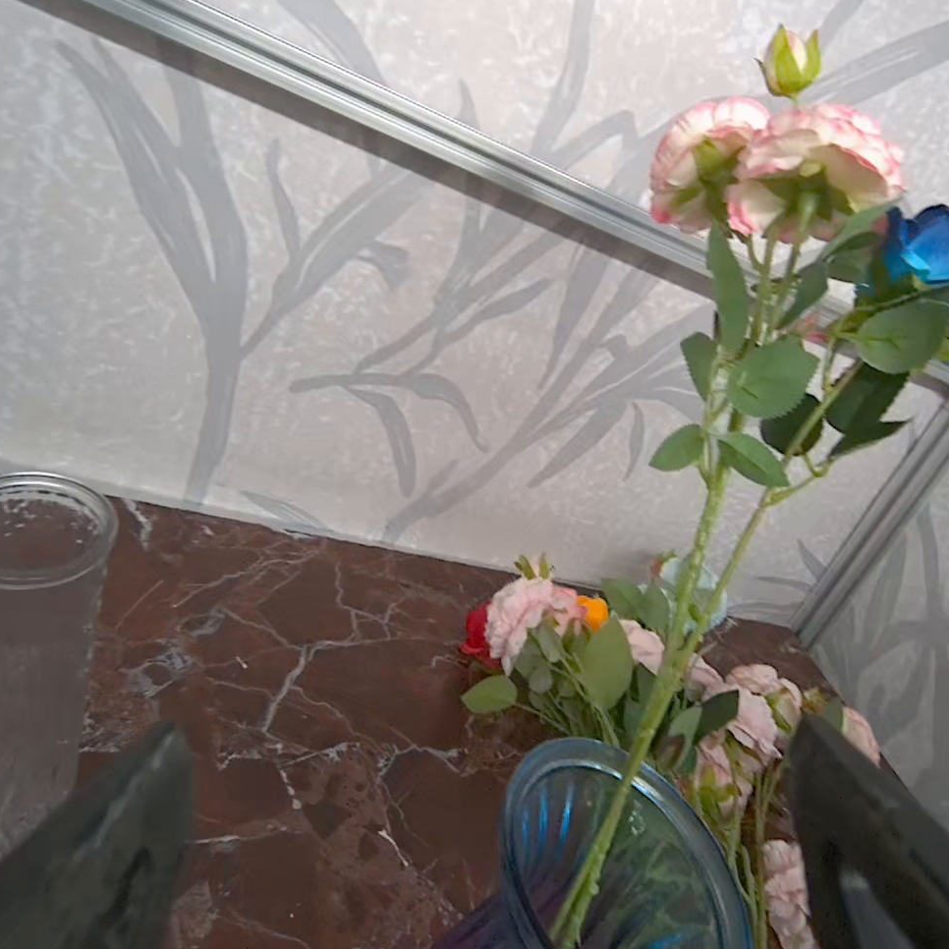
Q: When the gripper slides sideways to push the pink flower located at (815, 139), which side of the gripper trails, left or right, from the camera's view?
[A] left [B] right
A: [A]
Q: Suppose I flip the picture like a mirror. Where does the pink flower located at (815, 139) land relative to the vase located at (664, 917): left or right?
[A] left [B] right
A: [A]
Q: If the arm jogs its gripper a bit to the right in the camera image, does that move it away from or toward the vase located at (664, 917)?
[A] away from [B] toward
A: [B]
